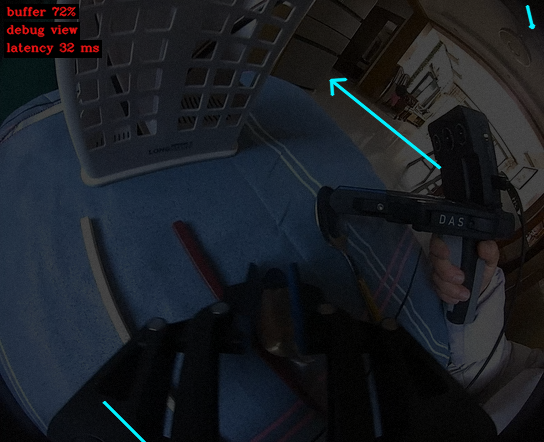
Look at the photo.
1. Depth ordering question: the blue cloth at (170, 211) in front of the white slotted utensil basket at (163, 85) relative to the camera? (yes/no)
no
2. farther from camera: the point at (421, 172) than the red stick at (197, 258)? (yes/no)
yes
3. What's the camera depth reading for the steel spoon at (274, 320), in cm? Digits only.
11.1
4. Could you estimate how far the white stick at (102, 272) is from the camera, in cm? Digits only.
8.7
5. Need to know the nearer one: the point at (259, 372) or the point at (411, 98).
point at (259, 372)
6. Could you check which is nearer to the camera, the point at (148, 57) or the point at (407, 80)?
point at (148, 57)
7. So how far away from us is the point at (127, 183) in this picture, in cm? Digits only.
12.3
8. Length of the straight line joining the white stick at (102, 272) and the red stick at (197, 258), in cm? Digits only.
6.1
